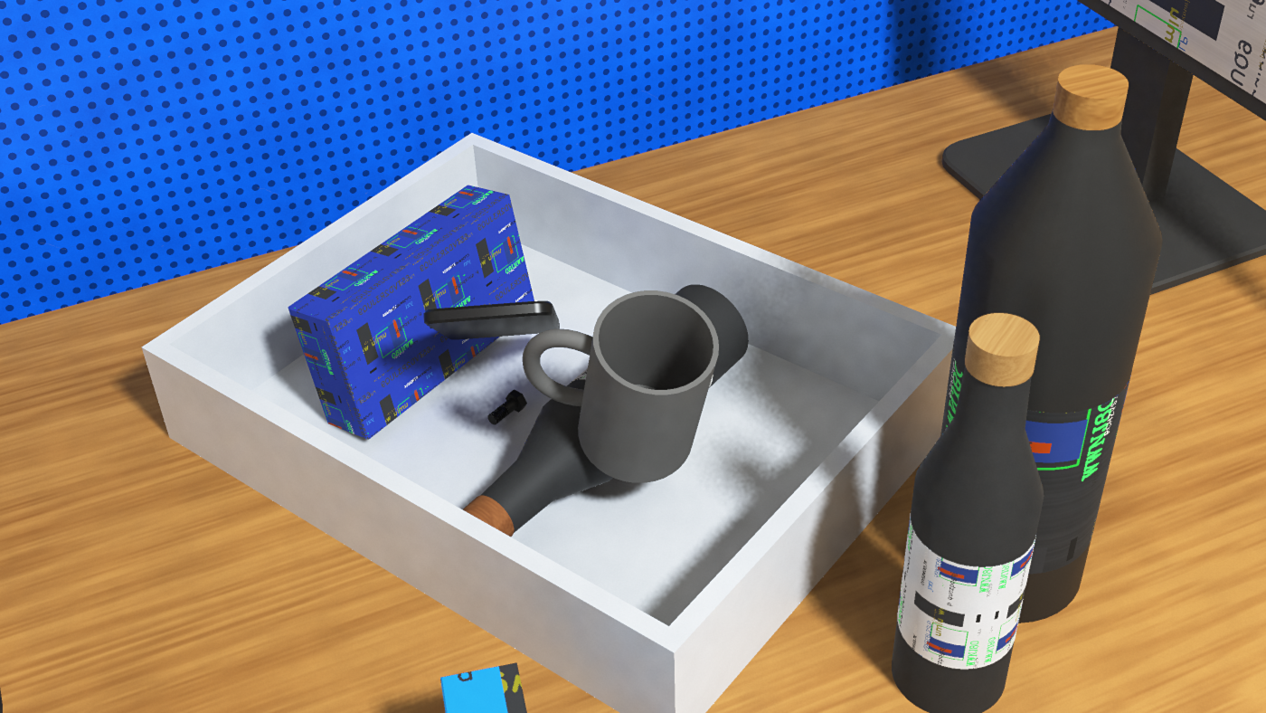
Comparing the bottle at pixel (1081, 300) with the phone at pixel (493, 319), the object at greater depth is the phone.
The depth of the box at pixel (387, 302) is 92.4 centimeters.
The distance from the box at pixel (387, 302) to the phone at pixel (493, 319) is 11.3 centimeters.
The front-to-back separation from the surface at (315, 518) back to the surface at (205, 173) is 28.1 centimeters.
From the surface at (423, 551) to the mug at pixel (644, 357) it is 16.6 centimeters.
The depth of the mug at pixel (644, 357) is 86.2 centimeters.
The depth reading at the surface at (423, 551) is 82.6 centimeters.
